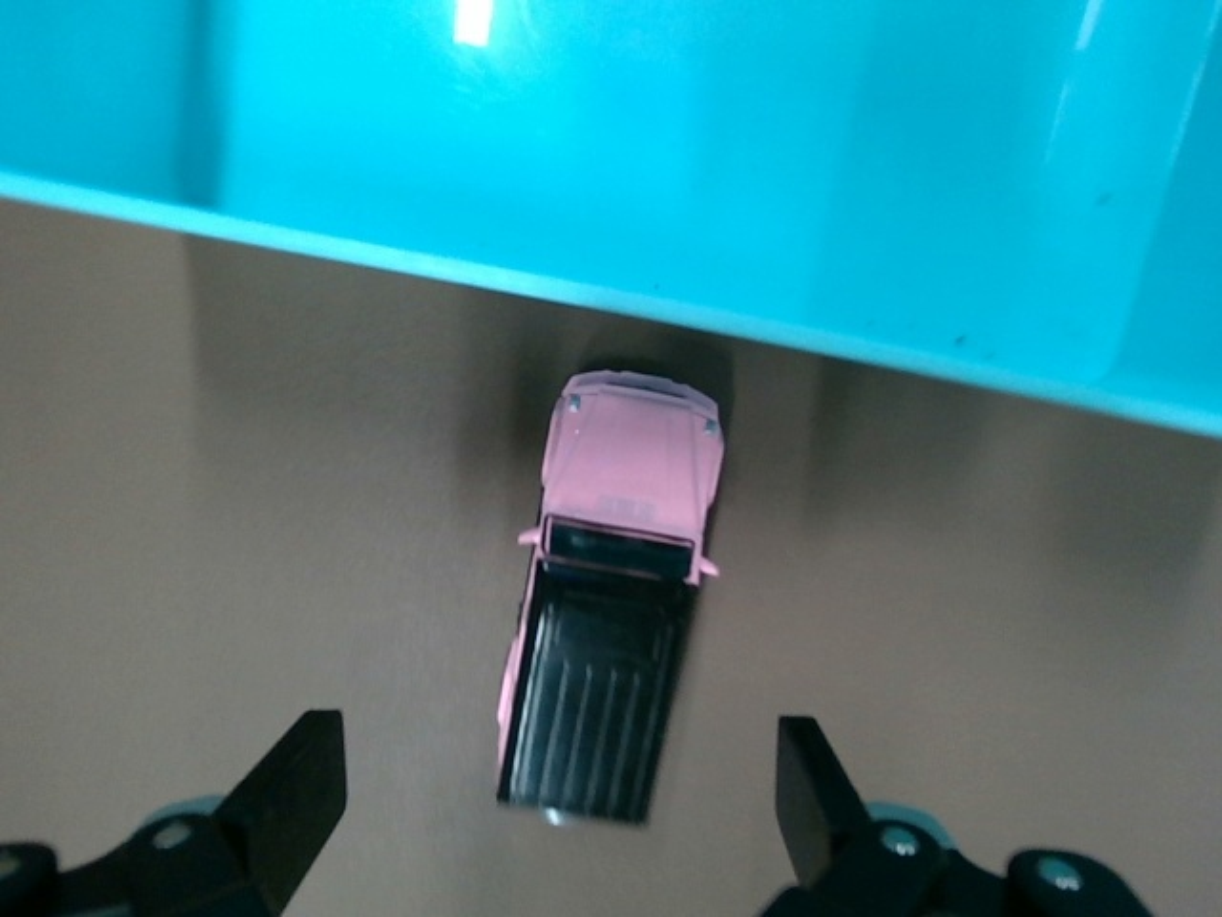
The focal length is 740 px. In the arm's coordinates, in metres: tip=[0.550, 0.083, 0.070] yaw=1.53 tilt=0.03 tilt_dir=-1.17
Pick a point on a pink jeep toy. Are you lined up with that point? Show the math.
Pink jeep toy: at (634, 440)
Where the gripper would land: (579, 657)
Gap right in the picture ≈ 0.016 m
Gap up in the picture ≈ 0.059 m
Picture right, in the arm's axes = (cos(yaw), sin(yaw)) = (cos(1.53), sin(1.53)) = (0.041, 0.999)
Picture up, in the arm's axes = (-sin(yaw), cos(yaw)) = (-0.999, 0.041)
Move = gap right * picture right + gap up * picture up = 0.016 * (0.041, 0.999) + 0.059 * (-0.999, 0.041) = (-0.058, 0.018) m
Goal = tip + move = (0.550, 0.083) + (-0.058, 0.018) = (0.492, 0.101) m
Length of the move = sqrt((-0.058)^2 + 0.018^2) = 0.061 m
Lined up (within 0.02 m)? 0.061 >= 0.02, so no
